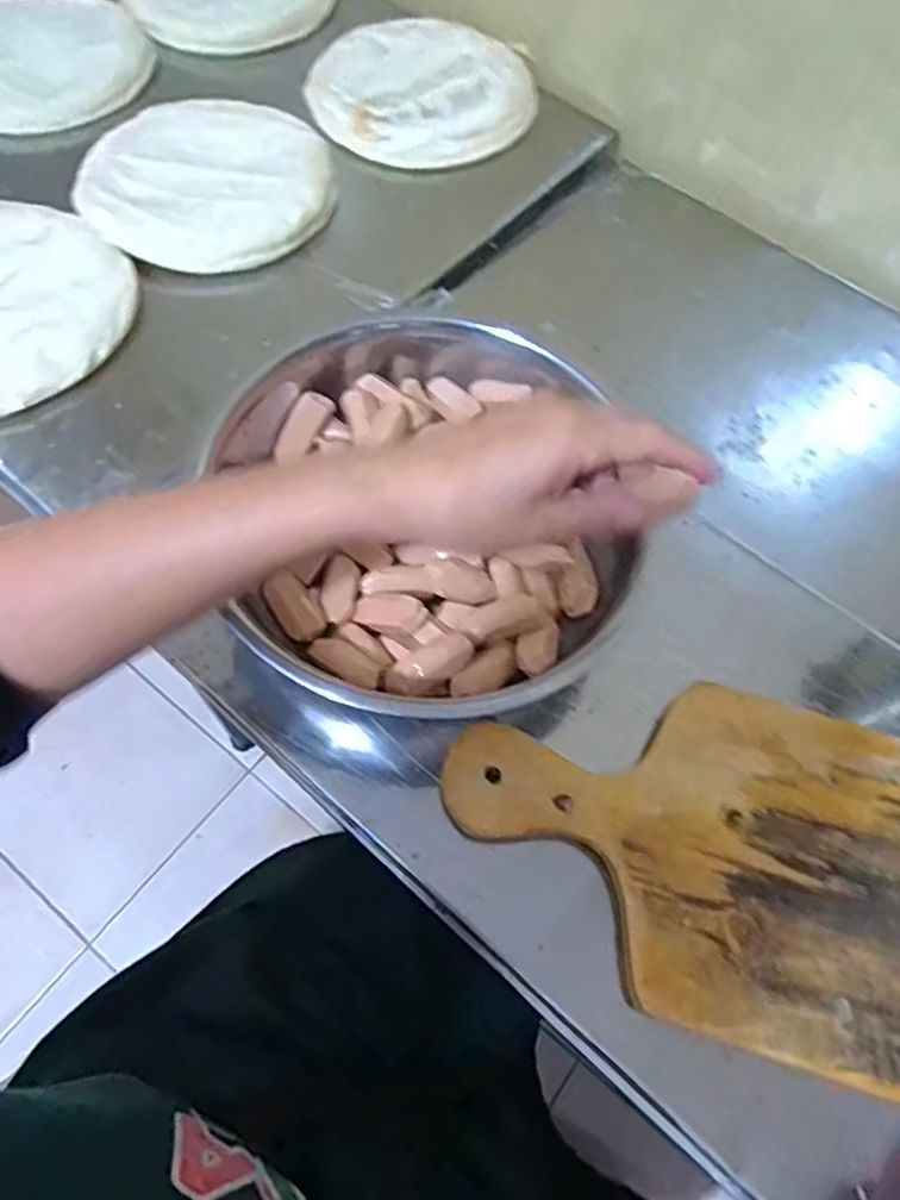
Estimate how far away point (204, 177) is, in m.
0.571
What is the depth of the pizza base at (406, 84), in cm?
65.3
